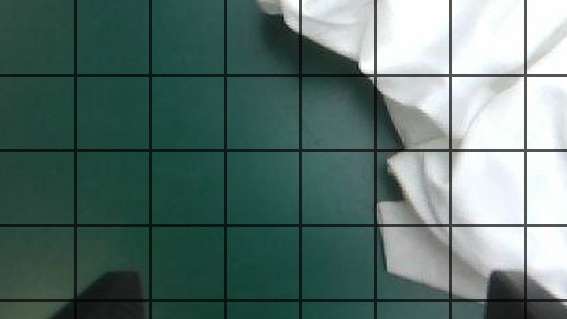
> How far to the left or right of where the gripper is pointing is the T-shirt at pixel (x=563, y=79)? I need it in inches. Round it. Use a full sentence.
Taken left-right from the claw, the T-shirt at pixel (x=563, y=79) is located 4 inches right.
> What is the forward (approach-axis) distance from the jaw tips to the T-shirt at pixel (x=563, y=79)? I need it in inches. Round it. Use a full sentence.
For the fingertips to be even with the T-shirt at pixel (x=563, y=79), the arm must advance 7 inches.
